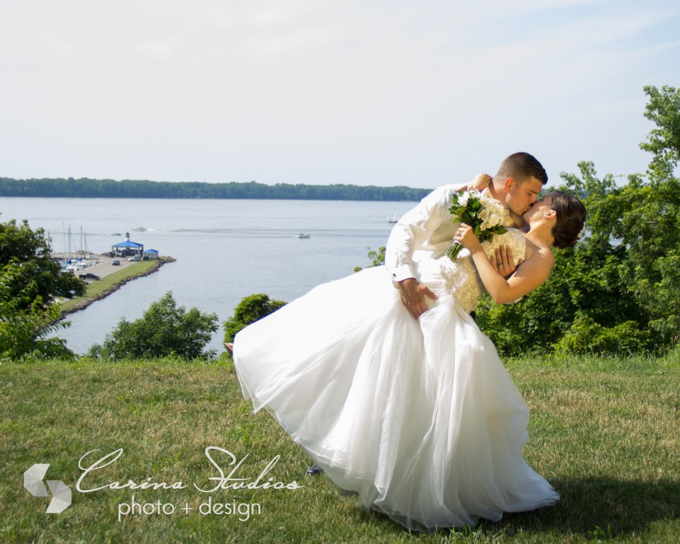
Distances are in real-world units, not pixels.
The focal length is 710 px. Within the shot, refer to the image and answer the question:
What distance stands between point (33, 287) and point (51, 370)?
17.8 feet

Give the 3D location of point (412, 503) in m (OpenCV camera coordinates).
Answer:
(0.45, 1.45, 4.41)

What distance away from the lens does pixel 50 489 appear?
5039 millimetres

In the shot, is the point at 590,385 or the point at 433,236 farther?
the point at 590,385

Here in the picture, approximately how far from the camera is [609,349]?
17.6 m

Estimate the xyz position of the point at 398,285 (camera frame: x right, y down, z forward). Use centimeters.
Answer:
(38, 9, 464)

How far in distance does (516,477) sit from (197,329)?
51.8 meters

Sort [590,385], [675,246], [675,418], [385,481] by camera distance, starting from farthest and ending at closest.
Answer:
1. [675,246]
2. [590,385]
3. [675,418]
4. [385,481]

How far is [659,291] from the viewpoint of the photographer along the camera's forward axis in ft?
81.6

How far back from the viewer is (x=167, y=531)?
4449 millimetres

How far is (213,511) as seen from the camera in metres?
4.79

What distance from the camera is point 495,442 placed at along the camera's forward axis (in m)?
4.54

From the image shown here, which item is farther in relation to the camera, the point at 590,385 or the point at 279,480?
the point at 590,385

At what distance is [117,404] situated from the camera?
24.7 feet

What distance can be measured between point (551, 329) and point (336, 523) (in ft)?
86.9

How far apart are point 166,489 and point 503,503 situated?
94.0 inches

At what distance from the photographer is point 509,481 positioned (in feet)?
15.2

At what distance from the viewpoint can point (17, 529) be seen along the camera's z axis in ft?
14.5

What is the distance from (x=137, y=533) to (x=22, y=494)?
111cm

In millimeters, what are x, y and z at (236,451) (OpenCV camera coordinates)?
(-880, 1528, 6023)

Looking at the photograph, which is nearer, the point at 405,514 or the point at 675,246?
the point at 405,514

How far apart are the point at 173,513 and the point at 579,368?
6990mm

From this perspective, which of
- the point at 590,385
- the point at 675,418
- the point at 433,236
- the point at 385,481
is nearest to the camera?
the point at 385,481
